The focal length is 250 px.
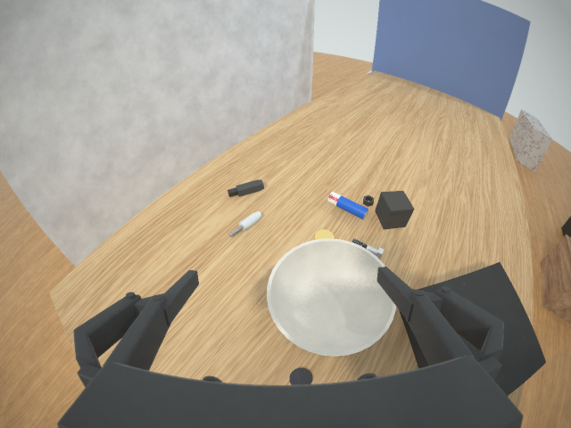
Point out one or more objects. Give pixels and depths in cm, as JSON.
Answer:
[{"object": "block", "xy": [393, 209], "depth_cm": 25.8}, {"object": "battery", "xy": [348, 205], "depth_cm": 29.0}, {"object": "bolt", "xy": [371, 249], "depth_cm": 24.9}, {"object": "coin", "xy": [301, 376], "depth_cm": 17.2}, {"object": "plug", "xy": [247, 222], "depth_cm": 27.6}, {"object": "bowl", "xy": [329, 297], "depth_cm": 22.0}]

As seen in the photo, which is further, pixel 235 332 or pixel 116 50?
pixel 116 50

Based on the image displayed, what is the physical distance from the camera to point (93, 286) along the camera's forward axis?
22.1cm

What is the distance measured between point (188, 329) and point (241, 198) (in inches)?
6.87

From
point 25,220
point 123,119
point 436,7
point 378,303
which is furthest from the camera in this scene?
point 25,220

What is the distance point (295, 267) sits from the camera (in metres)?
0.227

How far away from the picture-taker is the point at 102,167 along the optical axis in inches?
18.23

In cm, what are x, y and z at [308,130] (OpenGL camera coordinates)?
(4.2, 15.3, -44.3)

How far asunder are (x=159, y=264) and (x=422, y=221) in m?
0.318

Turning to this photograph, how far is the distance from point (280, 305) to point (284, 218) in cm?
11.7

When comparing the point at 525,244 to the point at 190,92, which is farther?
the point at 190,92

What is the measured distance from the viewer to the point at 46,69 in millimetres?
256

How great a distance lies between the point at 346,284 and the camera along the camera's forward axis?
228 millimetres

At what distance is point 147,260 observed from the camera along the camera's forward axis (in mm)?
250

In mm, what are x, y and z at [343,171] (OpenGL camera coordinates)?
(85, 62, -356)

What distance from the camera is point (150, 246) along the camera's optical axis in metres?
0.264

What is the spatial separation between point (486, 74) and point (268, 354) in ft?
3.217

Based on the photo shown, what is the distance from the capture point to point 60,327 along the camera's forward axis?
28.75 inches
